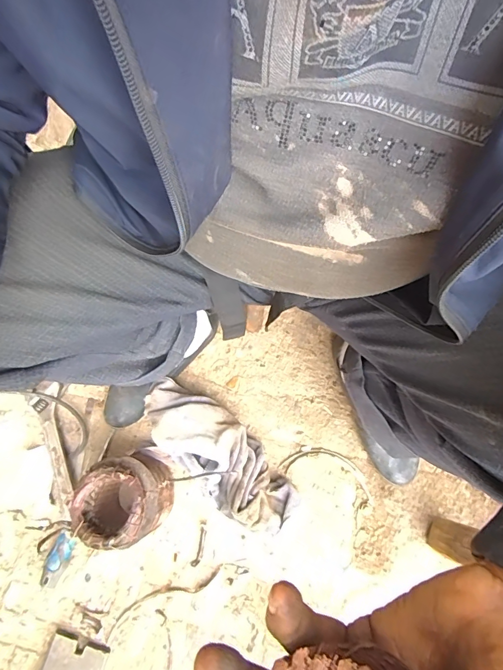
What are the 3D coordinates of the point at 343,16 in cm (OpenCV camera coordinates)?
(3.5, -12.1, 14.6)

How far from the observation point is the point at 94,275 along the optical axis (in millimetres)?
337

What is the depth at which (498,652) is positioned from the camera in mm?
138

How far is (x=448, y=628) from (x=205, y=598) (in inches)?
21.55

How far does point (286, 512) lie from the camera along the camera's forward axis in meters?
0.603

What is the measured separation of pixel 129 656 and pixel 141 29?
76.0cm

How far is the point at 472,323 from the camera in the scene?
247 millimetres

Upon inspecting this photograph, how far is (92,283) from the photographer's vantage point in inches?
13.27

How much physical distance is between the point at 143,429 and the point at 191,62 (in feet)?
1.992

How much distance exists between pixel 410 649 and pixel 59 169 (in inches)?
15.79

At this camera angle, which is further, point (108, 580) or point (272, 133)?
point (108, 580)

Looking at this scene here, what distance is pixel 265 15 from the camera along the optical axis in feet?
0.511

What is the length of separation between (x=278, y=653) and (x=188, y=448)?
1.105 feet

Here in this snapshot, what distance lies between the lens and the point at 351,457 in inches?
25.74

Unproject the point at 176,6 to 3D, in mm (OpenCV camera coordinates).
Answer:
(-28, -123, 144)

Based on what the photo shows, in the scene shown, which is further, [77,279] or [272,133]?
[77,279]

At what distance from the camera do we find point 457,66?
0.551 feet

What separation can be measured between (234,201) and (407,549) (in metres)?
0.613

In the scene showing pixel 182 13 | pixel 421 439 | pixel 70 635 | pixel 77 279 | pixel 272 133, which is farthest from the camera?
pixel 70 635

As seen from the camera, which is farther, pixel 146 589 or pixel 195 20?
pixel 146 589

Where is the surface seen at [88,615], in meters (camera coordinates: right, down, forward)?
(-0.253, 0.437, 0.598)

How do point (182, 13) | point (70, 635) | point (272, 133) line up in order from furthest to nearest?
point (70, 635)
point (272, 133)
point (182, 13)

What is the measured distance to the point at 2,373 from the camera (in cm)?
32.3
